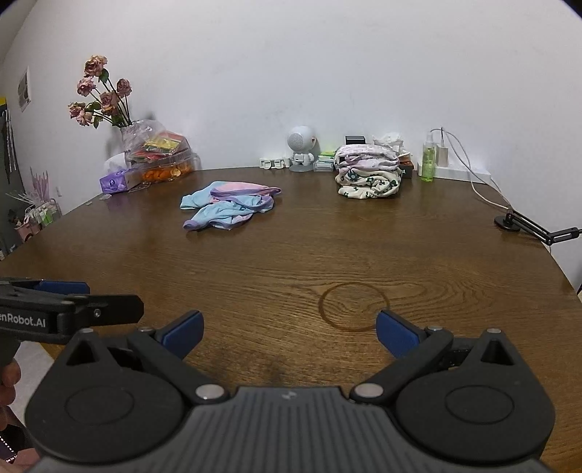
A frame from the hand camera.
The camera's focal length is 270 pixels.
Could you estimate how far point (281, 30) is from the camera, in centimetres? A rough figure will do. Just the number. 65
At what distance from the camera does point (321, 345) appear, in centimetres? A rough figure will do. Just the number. 22
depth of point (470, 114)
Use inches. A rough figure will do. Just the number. 23
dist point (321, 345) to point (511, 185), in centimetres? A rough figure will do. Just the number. 83
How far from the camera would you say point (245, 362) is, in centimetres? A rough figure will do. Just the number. 20
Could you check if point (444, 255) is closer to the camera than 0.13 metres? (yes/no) No
